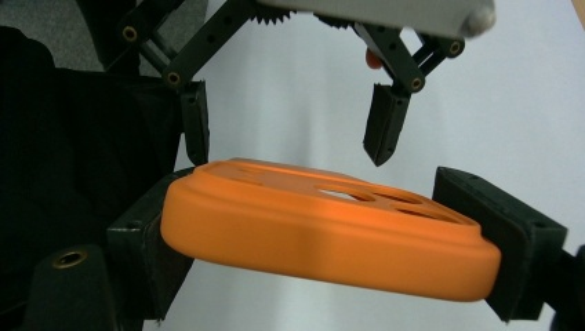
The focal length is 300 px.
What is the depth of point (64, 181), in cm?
23.8
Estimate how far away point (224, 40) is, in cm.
12.1
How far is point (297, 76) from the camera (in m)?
0.300
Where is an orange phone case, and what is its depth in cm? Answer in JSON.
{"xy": [257, 217], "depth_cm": 5.3}
